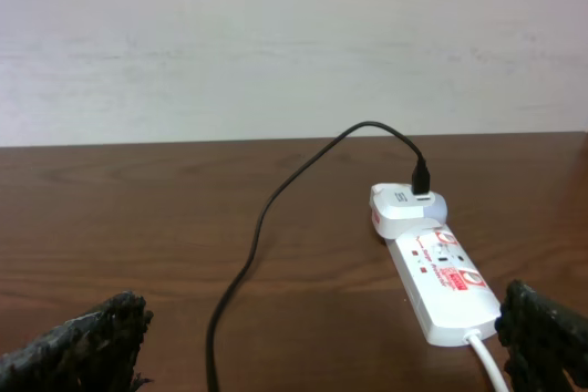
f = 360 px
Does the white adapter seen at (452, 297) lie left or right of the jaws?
Right.

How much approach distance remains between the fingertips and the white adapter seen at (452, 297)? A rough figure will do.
15 cm.

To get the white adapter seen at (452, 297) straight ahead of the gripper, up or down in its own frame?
Down.

